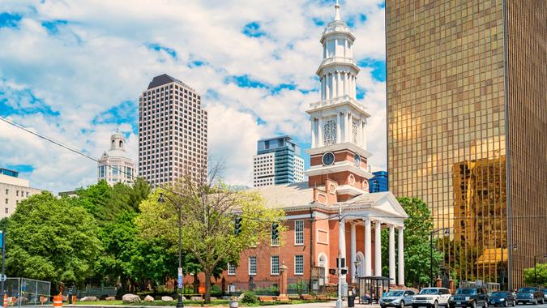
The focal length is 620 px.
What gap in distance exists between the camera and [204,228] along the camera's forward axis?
58.9 meters

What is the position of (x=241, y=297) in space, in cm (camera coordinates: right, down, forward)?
(-293, 1328, 5734)

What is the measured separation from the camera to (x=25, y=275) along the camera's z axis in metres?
60.5

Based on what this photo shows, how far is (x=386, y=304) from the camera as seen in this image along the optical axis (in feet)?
164

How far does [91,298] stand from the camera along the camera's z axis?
68.0 meters

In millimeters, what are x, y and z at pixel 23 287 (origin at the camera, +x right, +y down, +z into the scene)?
(-20844, 11097, 51406)

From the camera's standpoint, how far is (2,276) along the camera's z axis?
139 feet

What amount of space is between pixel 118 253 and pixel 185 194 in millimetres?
16043

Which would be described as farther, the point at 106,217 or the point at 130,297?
the point at 106,217

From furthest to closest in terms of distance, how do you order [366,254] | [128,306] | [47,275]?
[366,254] > [47,275] > [128,306]

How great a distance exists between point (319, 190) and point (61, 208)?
3107cm

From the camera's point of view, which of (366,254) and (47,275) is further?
(366,254)

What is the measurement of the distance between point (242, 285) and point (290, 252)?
7257mm

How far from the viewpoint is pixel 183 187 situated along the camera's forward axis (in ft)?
209

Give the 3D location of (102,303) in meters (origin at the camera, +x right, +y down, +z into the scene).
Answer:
(-16.47, 14.40, 59.47)

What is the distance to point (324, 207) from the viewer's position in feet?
253

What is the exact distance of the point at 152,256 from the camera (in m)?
67.2

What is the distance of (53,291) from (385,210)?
133 feet

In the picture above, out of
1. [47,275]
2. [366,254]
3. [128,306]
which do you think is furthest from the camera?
[366,254]

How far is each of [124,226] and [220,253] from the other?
1723cm

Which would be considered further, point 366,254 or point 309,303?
point 366,254

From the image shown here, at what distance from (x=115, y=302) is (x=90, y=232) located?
8982 mm

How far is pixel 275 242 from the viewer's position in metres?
78.0
